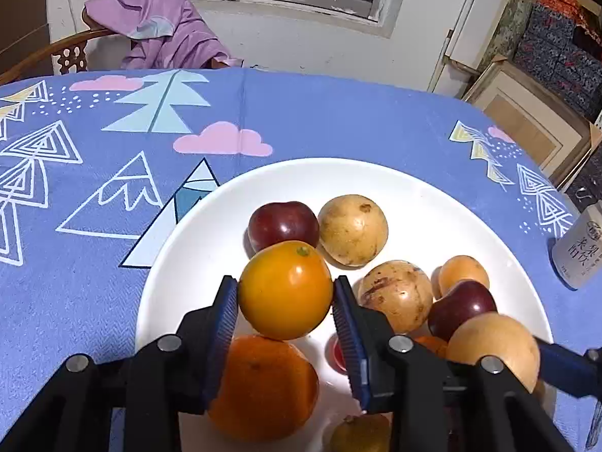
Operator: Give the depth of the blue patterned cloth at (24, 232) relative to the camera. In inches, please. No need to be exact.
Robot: Maybe 7 inches.
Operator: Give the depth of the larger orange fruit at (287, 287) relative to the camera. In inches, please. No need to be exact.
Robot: Maybe 4 inches.
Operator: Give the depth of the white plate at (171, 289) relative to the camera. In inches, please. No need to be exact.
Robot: Maybe 5 inches.
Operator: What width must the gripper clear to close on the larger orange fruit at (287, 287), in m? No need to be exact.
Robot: Somewhere near 0.03 meters.
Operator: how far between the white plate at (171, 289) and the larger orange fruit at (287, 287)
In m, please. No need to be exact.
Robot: 0.07 meters
